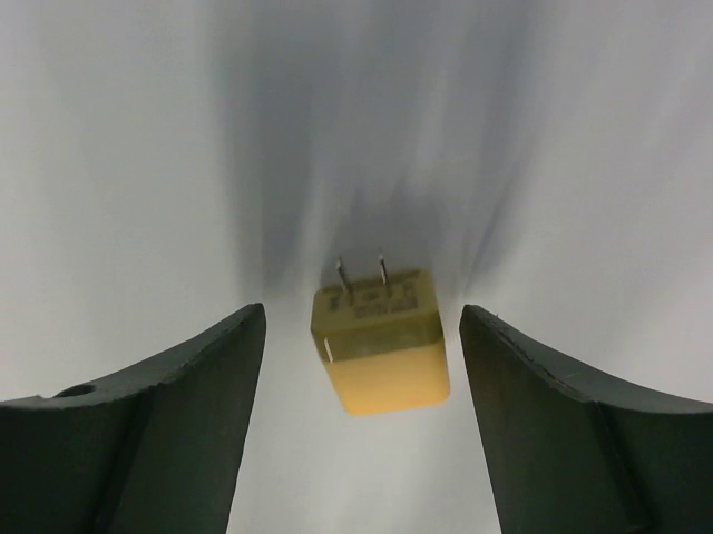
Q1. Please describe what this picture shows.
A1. A small yellow block-shaped item with two thin metal pins lies on a pale grey surface between two dark gripper fingers.

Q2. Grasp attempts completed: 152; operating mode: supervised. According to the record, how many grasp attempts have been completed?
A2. A total of 152 grasp attempts have been completed.

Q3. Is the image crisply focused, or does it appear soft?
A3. Soft and slightly blurred.

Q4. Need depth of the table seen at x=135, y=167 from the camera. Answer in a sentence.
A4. From the lens, the table seen at x=135, y=167 is about 144 millimeters away.

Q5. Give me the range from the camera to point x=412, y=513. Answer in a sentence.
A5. The estimated depth of point x=412, y=513 from the camera is 266 millimeters.

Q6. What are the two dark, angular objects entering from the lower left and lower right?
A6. Gripper fingers.

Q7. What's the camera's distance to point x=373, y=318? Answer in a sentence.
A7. Point x=373, y=318 is at a depth of 132 millimeters.

